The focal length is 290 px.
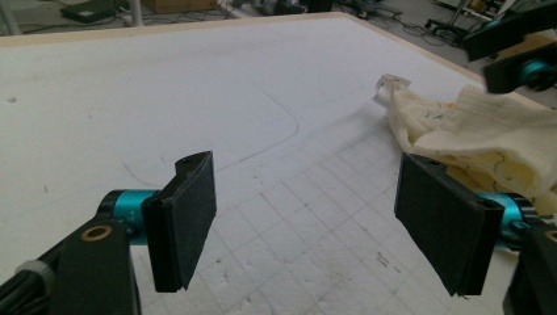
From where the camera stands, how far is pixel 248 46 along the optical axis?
1.191 ft

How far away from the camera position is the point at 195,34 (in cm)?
36.0

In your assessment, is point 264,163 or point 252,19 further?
point 252,19

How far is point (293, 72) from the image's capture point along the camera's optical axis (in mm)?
330

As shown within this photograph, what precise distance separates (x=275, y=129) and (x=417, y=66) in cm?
29.6

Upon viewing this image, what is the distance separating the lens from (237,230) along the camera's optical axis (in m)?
0.168

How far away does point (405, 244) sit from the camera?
182 mm

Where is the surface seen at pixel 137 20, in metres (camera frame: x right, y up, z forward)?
(-0.841, 0.817, 1.683)

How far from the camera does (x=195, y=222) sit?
0.081 meters

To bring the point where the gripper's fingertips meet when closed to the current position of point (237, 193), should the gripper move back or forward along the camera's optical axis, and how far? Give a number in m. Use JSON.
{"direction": "forward", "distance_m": 0.074}

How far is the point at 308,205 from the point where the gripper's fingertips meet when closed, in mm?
82

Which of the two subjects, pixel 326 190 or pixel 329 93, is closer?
pixel 326 190

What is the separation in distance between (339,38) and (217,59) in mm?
224

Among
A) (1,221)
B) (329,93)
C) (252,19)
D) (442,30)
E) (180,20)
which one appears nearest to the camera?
(1,221)

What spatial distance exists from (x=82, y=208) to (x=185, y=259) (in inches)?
4.85

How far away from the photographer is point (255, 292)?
14.4 cm

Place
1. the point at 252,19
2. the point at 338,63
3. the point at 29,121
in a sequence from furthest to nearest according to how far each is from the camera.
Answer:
the point at 252,19
the point at 338,63
the point at 29,121

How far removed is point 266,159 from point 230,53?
181mm

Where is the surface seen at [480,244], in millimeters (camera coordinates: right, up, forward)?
(46, -20, 64)

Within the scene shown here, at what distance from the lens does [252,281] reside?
0.148m

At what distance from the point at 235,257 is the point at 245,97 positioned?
0.534ft

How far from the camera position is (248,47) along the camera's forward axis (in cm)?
35.9

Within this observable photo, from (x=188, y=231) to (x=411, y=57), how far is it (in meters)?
0.479

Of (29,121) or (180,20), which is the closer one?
(29,121)

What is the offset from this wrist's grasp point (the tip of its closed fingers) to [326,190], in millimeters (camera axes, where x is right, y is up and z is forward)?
(24, -16, 90)

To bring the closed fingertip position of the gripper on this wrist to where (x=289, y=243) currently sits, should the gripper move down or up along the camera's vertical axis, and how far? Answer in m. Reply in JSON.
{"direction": "down", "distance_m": 0.043}

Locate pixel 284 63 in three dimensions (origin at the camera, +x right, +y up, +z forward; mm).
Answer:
(7, 114, 345)
